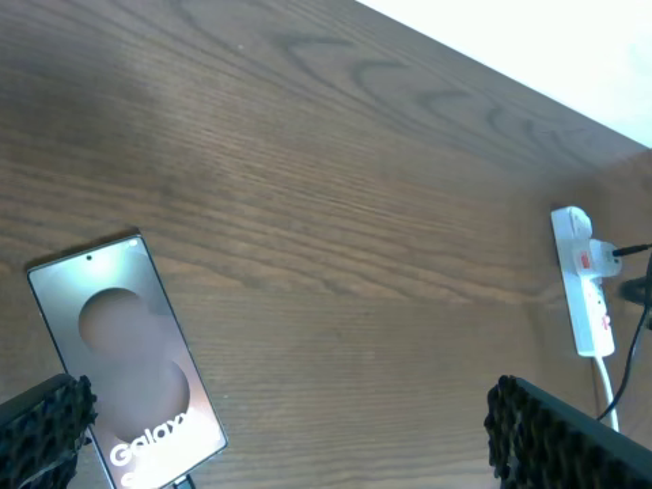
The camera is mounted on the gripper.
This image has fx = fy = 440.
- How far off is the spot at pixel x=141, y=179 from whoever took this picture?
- 32.2 centimetres
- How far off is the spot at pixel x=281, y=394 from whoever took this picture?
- 34.9 centimetres
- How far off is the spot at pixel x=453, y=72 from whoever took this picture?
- 60.7 centimetres
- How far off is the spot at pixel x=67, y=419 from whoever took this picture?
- 8.8 centimetres
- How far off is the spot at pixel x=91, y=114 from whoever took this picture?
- 31.2 centimetres
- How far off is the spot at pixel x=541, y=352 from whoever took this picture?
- 56.9 centimetres
